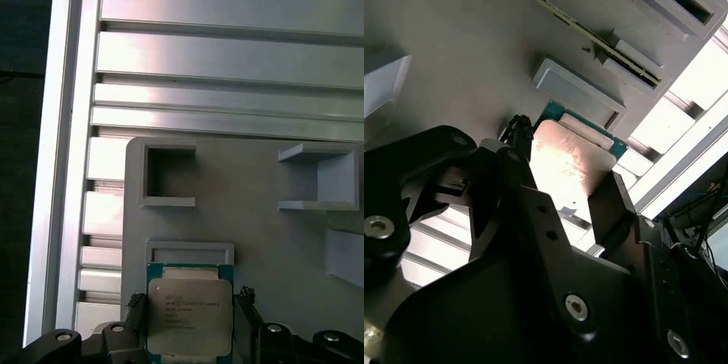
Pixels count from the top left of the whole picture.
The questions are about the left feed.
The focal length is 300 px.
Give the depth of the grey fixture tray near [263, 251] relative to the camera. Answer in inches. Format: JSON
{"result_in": 8.3}
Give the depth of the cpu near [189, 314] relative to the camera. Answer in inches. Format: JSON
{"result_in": 5.9}
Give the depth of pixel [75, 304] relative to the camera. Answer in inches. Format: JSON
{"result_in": 8.4}
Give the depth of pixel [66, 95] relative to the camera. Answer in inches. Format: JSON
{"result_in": 8.7}
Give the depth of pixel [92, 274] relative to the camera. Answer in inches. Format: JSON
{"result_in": 8.4}
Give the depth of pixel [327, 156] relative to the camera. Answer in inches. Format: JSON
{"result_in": 7.4}
